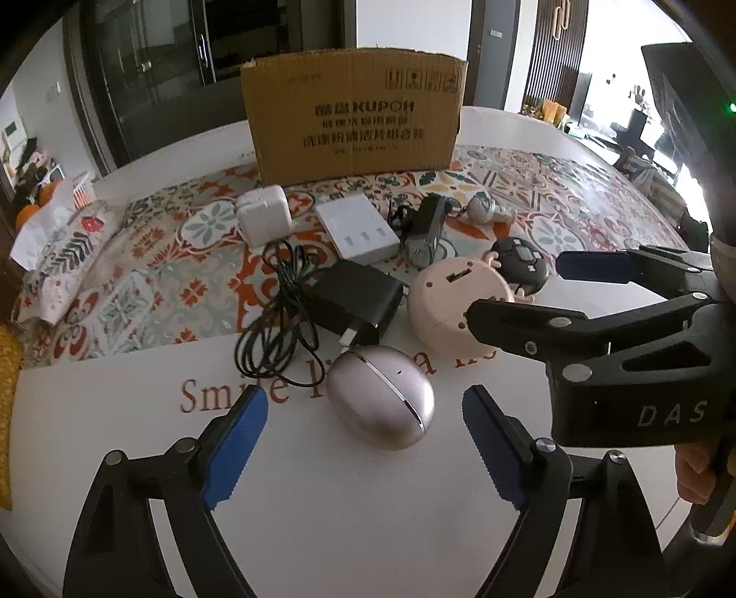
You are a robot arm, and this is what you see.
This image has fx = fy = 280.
Prompt: Next: depth of the spot at 425,284 minus depth of the spot at 507,457. I need it in cm. A rough figure will do.
Response: Something like 10 cm.

Prompt: Next: depth of the spot at 422,282 minus depth of the spot at 378,454. I need it in cm. A rough figure will do.
Response: Something like 3 cm.

Prompt: Next: depth of the spot at 284,543 minus depth of the spot at 544,447. I need it in cm. A rough figure will do.
Response: Something like 5 cm.

Prompt: Is the spot at 337,210 less than 40 cm out from the lens?
Response: Yes

